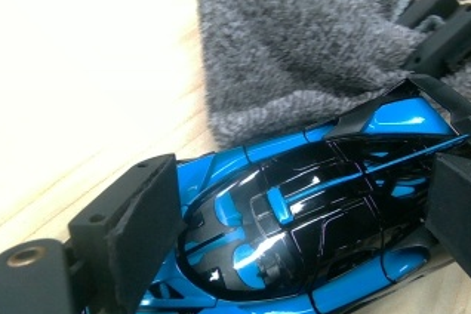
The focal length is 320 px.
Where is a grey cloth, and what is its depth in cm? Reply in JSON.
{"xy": [308, 48], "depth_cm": 12.9}
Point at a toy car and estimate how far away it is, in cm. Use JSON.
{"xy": [305, 239], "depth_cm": 9.1}
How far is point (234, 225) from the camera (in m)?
0.10
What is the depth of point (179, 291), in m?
0.09
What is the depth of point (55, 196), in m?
0.13
